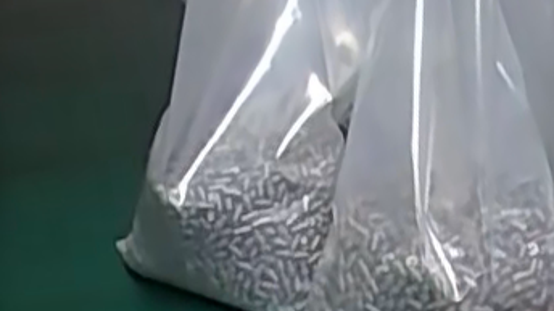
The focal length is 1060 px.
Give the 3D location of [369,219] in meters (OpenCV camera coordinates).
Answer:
(0.045, 0.031, 0.508)

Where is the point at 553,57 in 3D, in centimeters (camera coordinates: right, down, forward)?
(13.7, -4.9, 51.6)

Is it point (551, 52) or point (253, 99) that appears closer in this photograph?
point (551, 52)

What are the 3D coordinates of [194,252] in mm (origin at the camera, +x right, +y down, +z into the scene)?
(-44, 52, 573)

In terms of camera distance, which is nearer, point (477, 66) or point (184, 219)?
point (477, 66)

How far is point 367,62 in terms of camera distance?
0.540 meters

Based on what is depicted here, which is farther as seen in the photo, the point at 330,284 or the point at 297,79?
the point at 297,79

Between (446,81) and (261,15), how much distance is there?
118mm

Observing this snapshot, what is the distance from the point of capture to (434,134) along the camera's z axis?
0.493 metres

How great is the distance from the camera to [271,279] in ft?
1.875

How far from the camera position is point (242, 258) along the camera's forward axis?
1.866ft

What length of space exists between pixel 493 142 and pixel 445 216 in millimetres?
42

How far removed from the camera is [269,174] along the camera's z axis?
56.7cm

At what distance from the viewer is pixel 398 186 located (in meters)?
0.522

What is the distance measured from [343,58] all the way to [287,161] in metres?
0.076

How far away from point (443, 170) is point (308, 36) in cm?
13.6

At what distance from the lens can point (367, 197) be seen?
0.525m

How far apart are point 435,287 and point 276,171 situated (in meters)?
0.127

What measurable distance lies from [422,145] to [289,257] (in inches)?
4.49

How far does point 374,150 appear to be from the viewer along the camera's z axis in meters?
0.524

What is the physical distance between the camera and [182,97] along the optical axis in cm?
55.6
